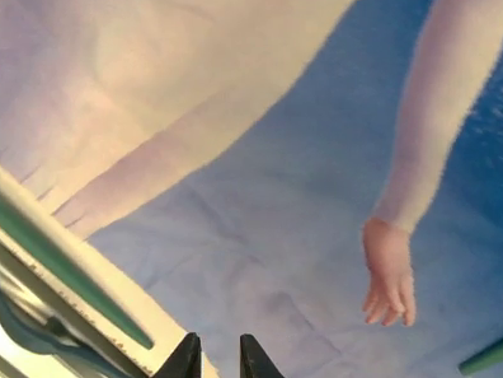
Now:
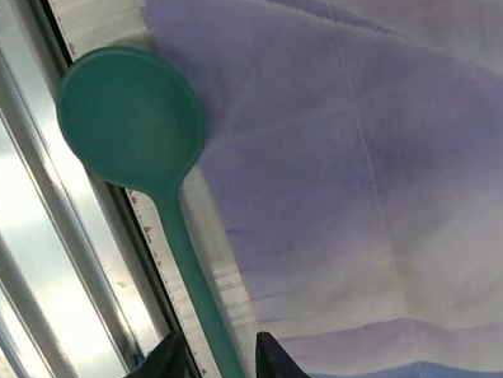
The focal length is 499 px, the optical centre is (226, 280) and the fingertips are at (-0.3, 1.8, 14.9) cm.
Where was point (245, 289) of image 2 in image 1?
[10, 173]
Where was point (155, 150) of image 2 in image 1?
out of view
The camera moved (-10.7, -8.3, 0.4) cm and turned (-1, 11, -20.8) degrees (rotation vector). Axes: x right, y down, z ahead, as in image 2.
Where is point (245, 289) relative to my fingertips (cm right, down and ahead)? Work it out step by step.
Same point in image 1: (10, 173)
Lens distortion: small
With the camera's turn undone = (10, 173) rotated by (1, -11, 20.8) degrees = (-53, 57)
Parallax in x = -53 − 245 = -298 px
Pixels from centre = -53 − 226 = -279 px
Depth = (focal length × move right − pixels from centre × move ahead) / parallax = (499 × (-10.7) − (-279) × 0.4) / (-298) = (-5339.3 − (-111.6)) / (-298) = -5227.7 / (-298) = 17.5 cm
Right of the camera = (x − centre x) × depth / focal length = (245 − 226) × 17.5 / 499 = 0.7 cm
Down from the camera = (y − centre y) × depth / focal length = (289 − 280) × 17.5 / 499 = 0.3 cm
From the fingertips = (right, down, depth) − fingertips = (0.7, 0.3, 17.5) − (-0.3, 1.8, 14.9) = (1.0, -1.5, 2.6) cm
Would the fingertips close on that exact spot? no
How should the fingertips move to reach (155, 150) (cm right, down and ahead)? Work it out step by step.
Same point in image 1: out of view, so can't triangulate
Estimated depth ≈ 15.0 cm
Right of the camera = (x − centre x) × depth / focal length = (155 − 226) × 15.0 / 499 = -2.1 cm
Down from the camera = (y − centre y) × depth / focal length = (150 − 280) × 15.0 / 499 = -3.9 cm
From the fingertips = (right, down, depth) − fingertips = (-2.1, -3.9, 15.0) − (-0.3, 1.8, 14.9) = (-1.8, -5.7, 0.1) cm
Would the fingertips close on that exact spot? no
